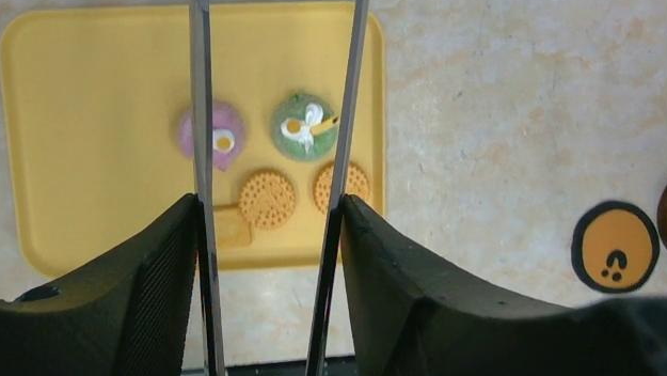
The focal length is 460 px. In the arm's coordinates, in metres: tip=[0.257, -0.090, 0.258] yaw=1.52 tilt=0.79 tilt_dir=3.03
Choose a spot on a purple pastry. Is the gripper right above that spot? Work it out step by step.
Purple pastry: pixel (229, 132)
Going straight down, the gripper lands at: (252, 146)
Gap right in the image: about -0.019 m
Gap up in the image: about 0.013 m
Image right, in the arm's axes = (cos(yaw), sin(yaw)) = (cos(1.52), sin(1.52)) = (0.051, 0.999)
Image up, in the arm's axes = (-sin(yaw), cos(yaw)) = (-0.999, 0.051)
Move = gap right * image right + gap up * image up = -0.019 * (0.051, 0.999) + 0.013 * (-0.999, 0.051) = (-0.014, -0.018) m
New position = tip + move = (0.257, -0.090) + (-0.014, -0.018) = (0.243, -0.108) m
Length of the move = sqrt((-0.014)^2 + (-0.018)^2) = 0.023 m
Lined up (within 0.02 m)? 0.023 >= 0.02, so no
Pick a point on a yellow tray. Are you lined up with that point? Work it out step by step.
Yellow tray: pixel (94, 63)
Going straight down, the gripper lands at: (252, 146)
Gap right in the image: about -0.129 m
Gap up in the image: about 0.069 m
Image right, in the arm's axes = (cos(yaw), sin(yaw)) = (cos(1.52), sin(1.52)) = (0.051, 0.999)
Image up, in the arm's axes = (-sin(yaw), cos(yaw)) = (-0.999, 0.051)
Move = gap right * image right + gap up * image up = -0.129 * (0.051, 0.999) + 0.069 * (-0.999, 0.051) = (-0.076, -0.125) m
New position = tip + move = (0.257, -0.090) + (-0.076, -0.125) = (0.181, -0.215) m
Length of the move = sqrt((-0.076)^2 + (-0.125)^2) = 0.146 m
Lined up (within 0.02 m)? 0.146 >= 0.02, so no
